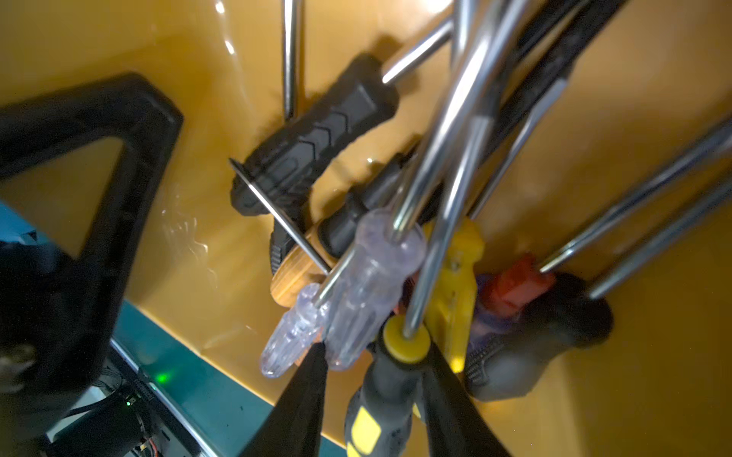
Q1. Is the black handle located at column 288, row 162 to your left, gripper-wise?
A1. Yep

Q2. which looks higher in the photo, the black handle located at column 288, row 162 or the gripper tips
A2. The black handle located at column 288, row 162.

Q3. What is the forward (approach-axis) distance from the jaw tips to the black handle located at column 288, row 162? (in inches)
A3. 1.0 inches forward.

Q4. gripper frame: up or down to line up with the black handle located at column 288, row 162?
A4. Up.

